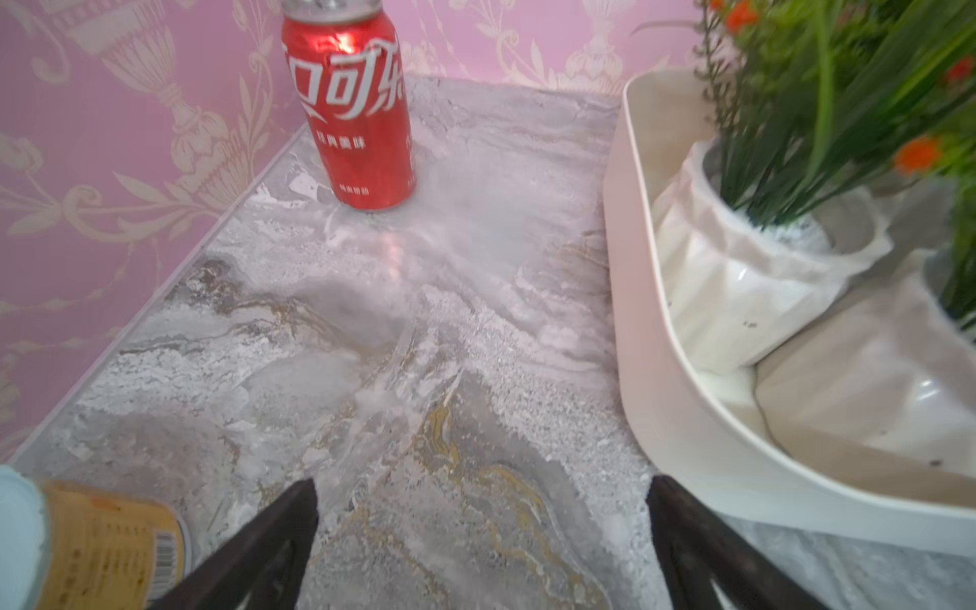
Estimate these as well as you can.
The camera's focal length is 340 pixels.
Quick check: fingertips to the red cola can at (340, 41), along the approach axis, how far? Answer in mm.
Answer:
150
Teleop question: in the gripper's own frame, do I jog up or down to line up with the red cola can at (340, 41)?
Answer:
up
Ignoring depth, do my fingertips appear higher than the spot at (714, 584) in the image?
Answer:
yes
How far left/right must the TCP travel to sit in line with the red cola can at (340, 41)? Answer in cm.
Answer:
left 7.3
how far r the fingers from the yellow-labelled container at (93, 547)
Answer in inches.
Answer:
4.9
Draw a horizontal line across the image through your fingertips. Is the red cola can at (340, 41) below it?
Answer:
no
